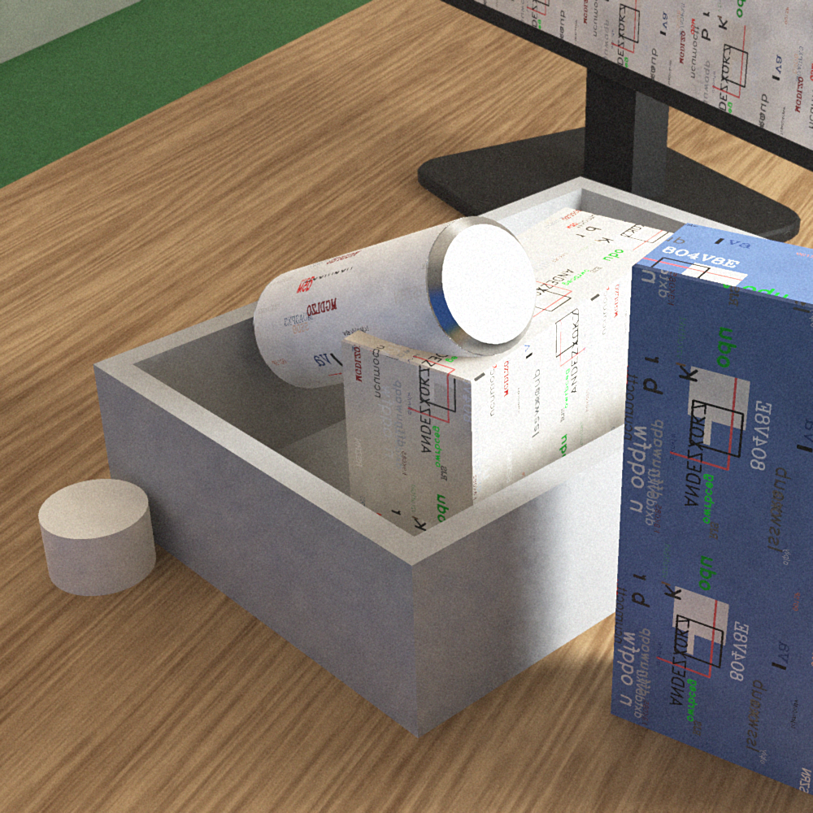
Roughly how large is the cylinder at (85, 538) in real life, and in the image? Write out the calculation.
Actual size ≈ 4.3 cm
Edge pixels: (44, 545), (151, 529)
Apparent size = √((151 - 44)² + (545 - 529)²) = 108 px
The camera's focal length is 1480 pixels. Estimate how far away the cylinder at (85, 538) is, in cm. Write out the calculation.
Depth = focal length · actual size / apparent size = 1480 · 4.3 / 108 = 58.9 cm
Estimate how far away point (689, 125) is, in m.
1.077
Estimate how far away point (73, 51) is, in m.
4.438
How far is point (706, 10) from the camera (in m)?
0.795
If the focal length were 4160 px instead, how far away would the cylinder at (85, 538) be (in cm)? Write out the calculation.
Depth = focal length · actual size / apparent size = 4160 · 4.3 / 108 = 165.6 cm
